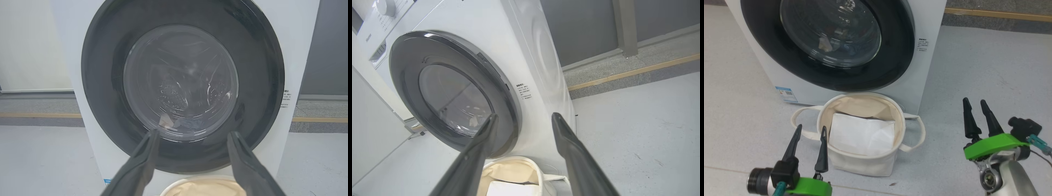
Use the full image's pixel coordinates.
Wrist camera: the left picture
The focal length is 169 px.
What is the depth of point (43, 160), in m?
0.928
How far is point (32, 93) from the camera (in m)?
1.383
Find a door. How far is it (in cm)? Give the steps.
Position in the image: (262, 81)
Edge pixels: (83, 84), (283, 84)
Size in the image = 283 − 83 = 200 px
Real size ≈ 47.9 cm
Distance from the camera = focal length × real size ÷ size in the image = 169 × 47.9 ÷ 200 = 40.5 cm
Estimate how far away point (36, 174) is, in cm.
82.7
